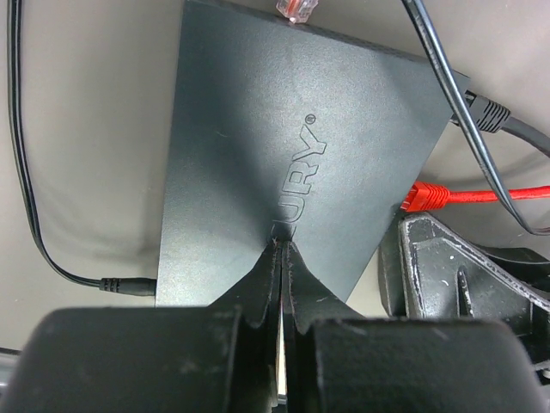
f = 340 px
1. depth of the spot at (142,216)
(Unit: cm) Leave out the unit.
15.6
2. Between the spot at (407,251) and the spot at (455,191), which is nearer the lens?
spot at (407,251)
3. In this picture, how far from the camera is the spot at (9,185)? (Unit: cm) Leave out the unit.
13.6
4. Can you tell me which is farther away, the spot at (43,366) or the spot at (528,17)?
spot at (528,17)
5. How much distance lies between the spot at (458,249) and the spot at (142,216), point to point? (Unit: cm) Leave out the unit.
14.4
6. Estimate depth: the spot at (458,249). (Unit: cm) Leave out the unit.
14.7
7. Between the spot at (43,366) and the spot at (528,17), what's the distance? (Unit: cm) Leave out the unit.
18.1
